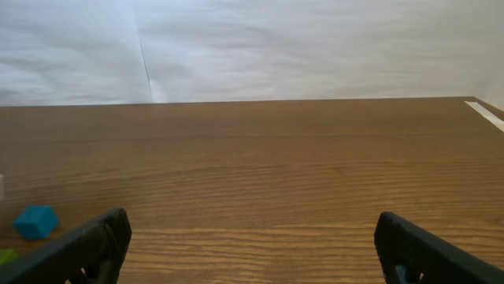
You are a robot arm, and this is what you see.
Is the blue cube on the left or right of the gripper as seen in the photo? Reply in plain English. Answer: The answer is left.
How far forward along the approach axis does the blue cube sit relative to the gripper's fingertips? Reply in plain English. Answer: About 13.8 cm.
